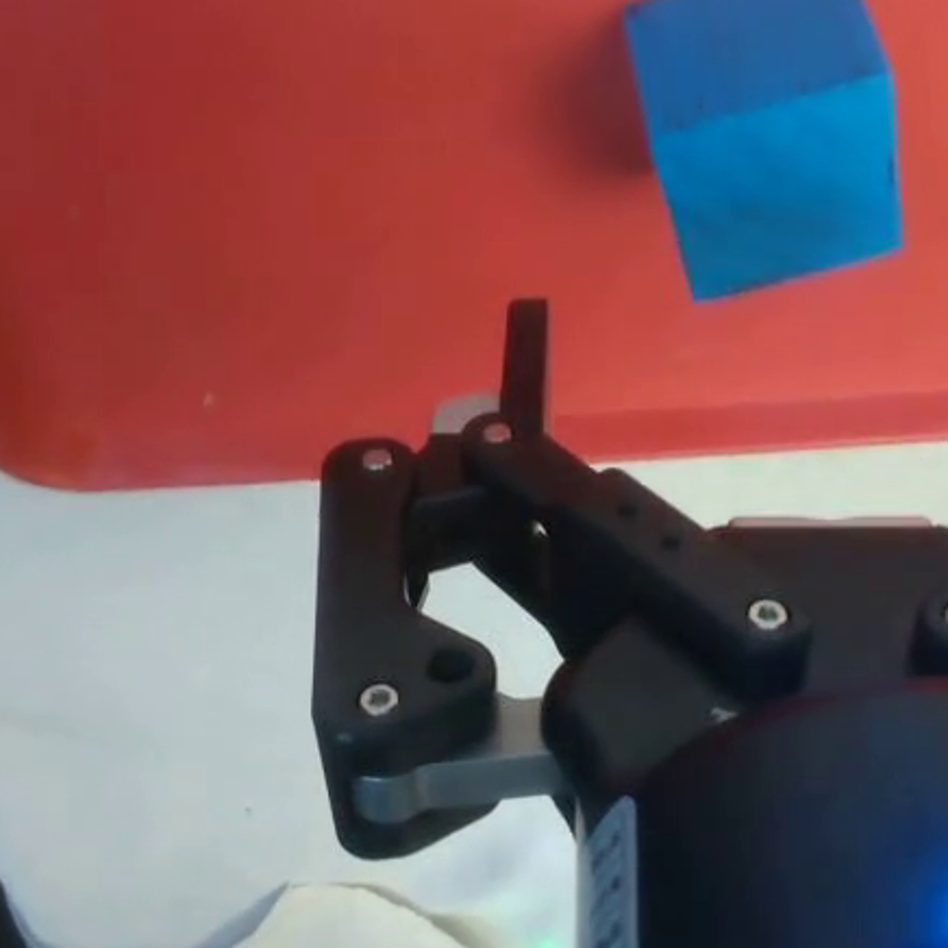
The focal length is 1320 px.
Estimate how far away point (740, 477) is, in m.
0.449
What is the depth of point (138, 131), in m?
0.315
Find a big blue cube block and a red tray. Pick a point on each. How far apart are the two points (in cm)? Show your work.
Big blue cube block: pixel (766, 92), depth ≈ 25.5 cm
Red tray: pixel (225, 214), depth ≈ 33.7 cm
Difference across the image ≈ 12.7 cm
Depth difference = 33.7 - 25.5 = 8.2 cm
Total distance = √(difference across the image² + depth difference²) = √(12.7² + 8.2²) = 15.1 cm
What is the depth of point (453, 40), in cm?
30.3
